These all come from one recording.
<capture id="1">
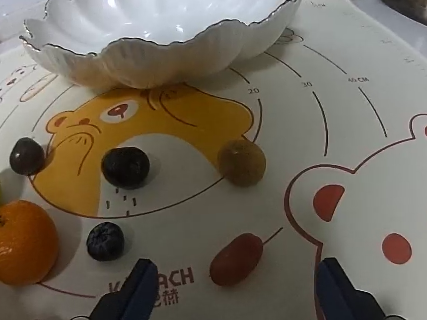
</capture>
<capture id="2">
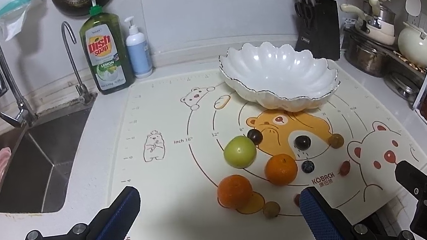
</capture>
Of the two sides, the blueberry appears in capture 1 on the left.
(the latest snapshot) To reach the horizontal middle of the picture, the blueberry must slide left.
